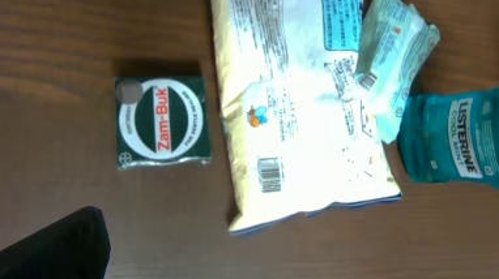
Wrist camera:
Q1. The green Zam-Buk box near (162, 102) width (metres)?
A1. My estimate is 0.058 metres.

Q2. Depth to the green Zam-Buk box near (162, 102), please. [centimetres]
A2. 29.3 centimetres.

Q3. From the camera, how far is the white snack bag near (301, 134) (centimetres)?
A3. 30.6 centimetres from the camera.

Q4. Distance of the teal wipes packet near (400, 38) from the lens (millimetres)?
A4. It's roughly 360 millimetres from the lens.

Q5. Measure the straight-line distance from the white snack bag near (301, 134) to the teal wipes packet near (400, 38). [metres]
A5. Close to 0.125 metres.

